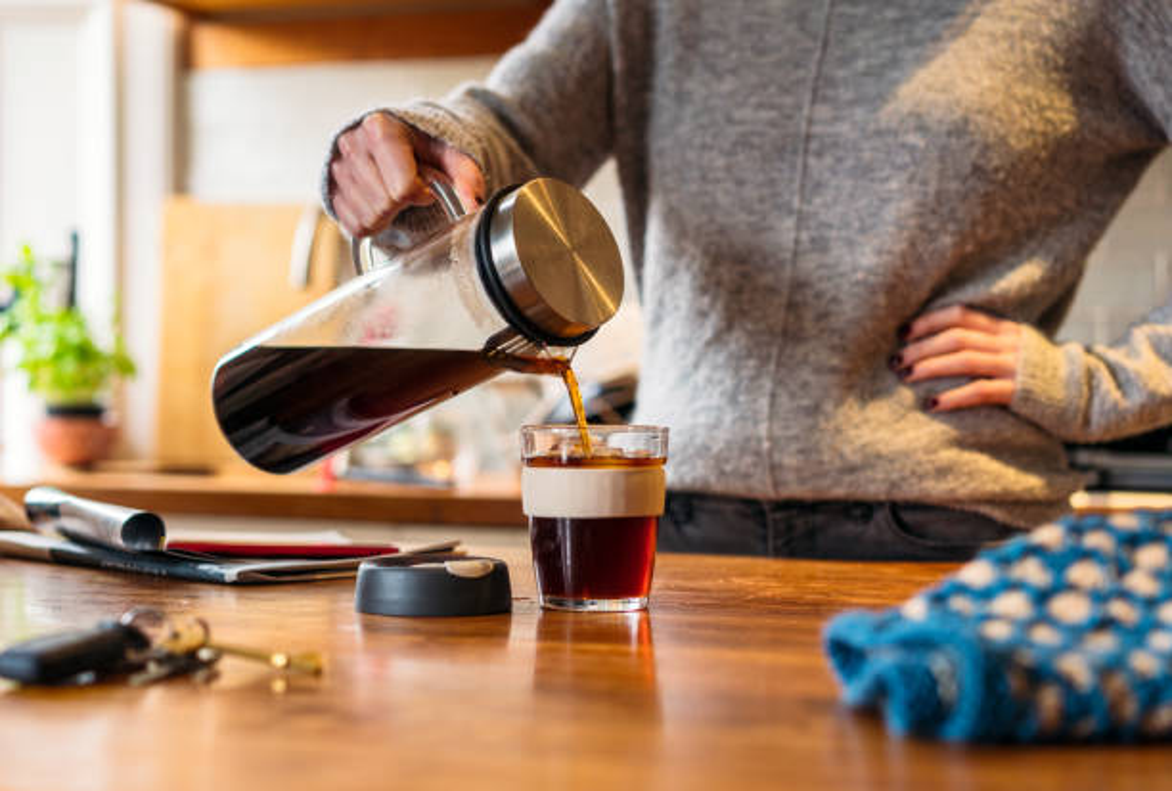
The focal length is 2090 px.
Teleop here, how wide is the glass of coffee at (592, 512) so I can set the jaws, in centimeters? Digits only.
7.3
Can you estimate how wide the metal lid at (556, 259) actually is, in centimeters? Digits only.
8.4
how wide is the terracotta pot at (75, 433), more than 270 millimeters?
Nope.
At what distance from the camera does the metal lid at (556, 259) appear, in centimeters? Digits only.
109.1
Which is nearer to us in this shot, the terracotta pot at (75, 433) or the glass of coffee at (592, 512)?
glass of coffee
